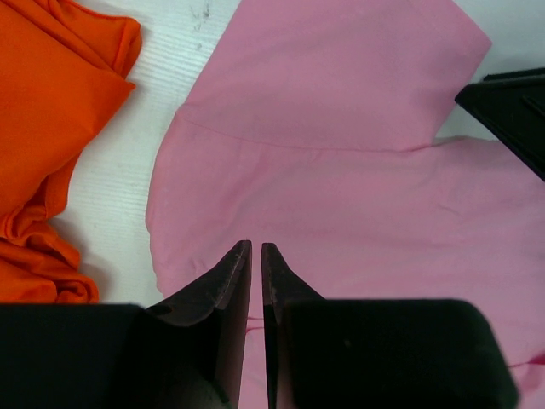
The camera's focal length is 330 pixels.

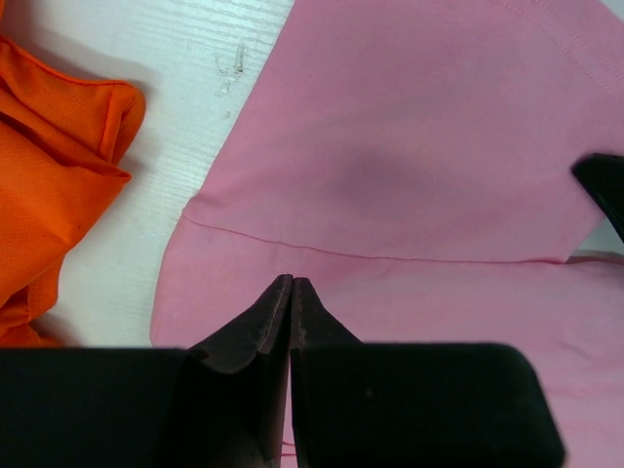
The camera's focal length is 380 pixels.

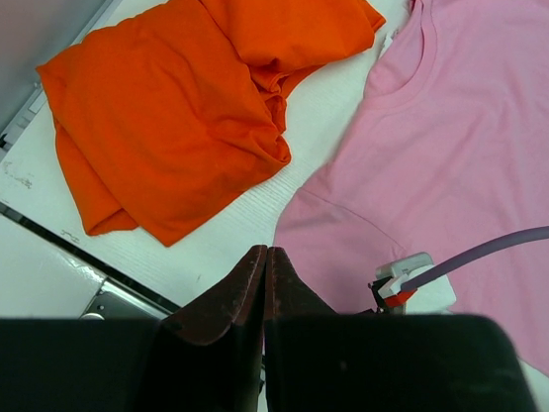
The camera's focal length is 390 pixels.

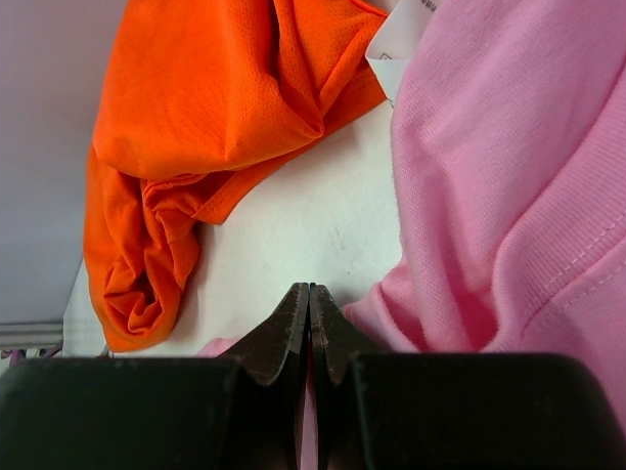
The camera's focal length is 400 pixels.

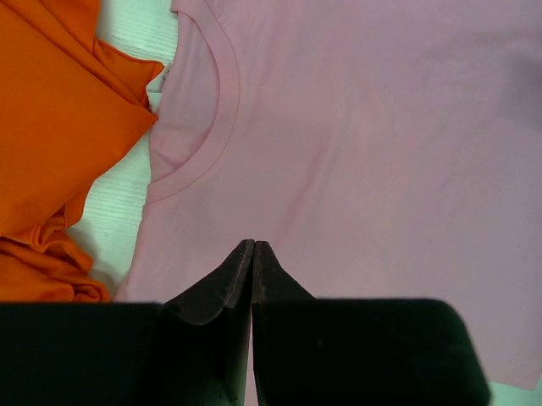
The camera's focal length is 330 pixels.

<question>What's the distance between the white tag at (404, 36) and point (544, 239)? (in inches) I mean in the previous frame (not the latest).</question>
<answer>3 inches</answer>
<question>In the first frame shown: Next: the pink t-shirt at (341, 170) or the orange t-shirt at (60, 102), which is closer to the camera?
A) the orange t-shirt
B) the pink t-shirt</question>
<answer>A)</answer>
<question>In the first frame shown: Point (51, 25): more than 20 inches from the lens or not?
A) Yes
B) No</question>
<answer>B)</answer>
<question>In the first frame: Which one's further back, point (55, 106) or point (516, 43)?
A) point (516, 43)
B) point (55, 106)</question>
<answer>A)</answer>
